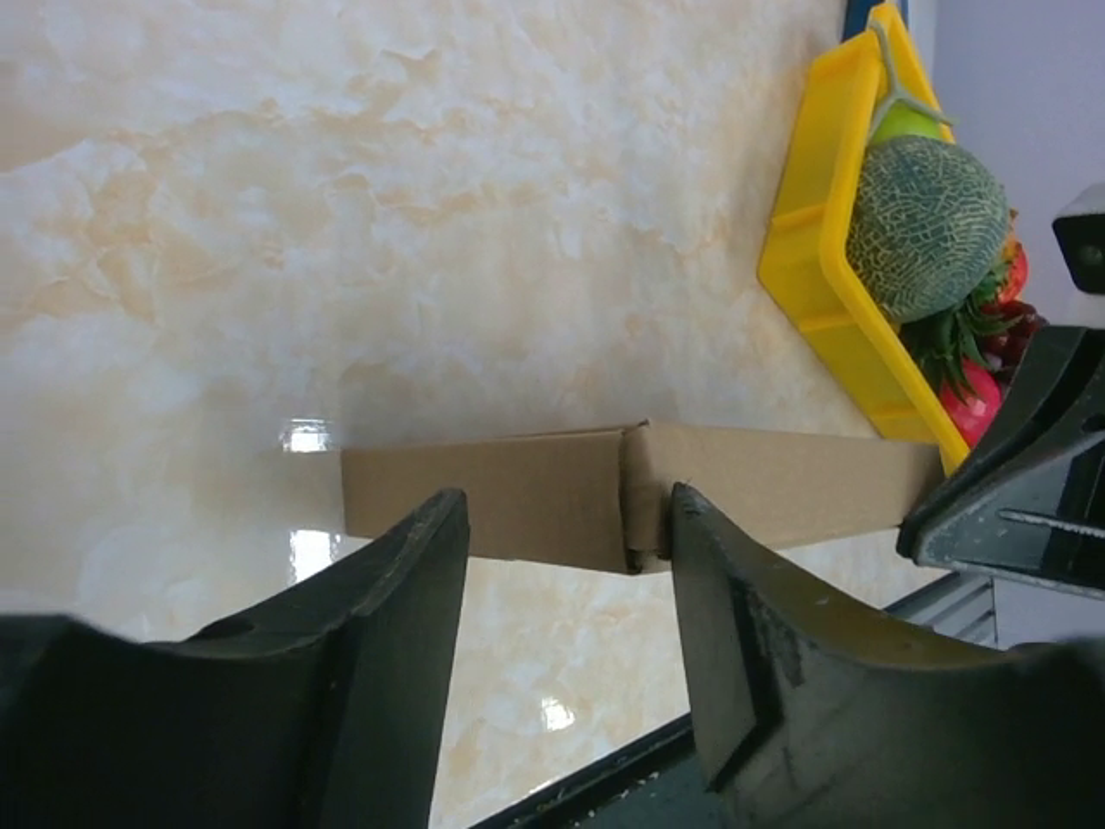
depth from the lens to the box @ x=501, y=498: 0.173 metres
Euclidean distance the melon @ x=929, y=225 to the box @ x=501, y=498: 0.345 metres
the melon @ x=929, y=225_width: 0.091 metres
